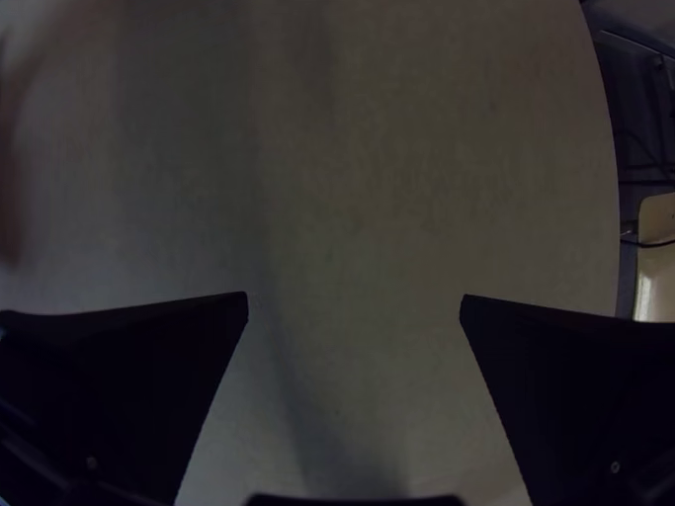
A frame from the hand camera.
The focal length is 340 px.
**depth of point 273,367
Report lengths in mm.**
239 mm

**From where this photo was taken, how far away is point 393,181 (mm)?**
224 mm

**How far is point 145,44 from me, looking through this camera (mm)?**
192 mm

